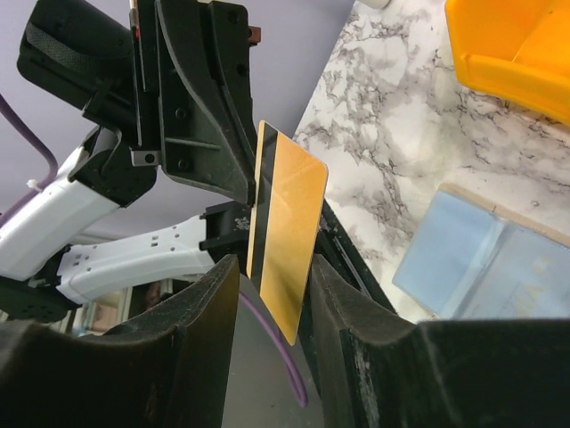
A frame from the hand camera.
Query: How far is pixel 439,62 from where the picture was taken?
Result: 35.1cm.
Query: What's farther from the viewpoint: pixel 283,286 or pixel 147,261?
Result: Pixel 147,261.
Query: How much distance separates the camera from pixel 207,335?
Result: 9.1cm.
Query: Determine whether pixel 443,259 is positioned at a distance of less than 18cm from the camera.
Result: No.
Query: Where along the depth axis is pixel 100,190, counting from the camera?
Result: 32.2cm.
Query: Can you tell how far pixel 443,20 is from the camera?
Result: 35.7cm.
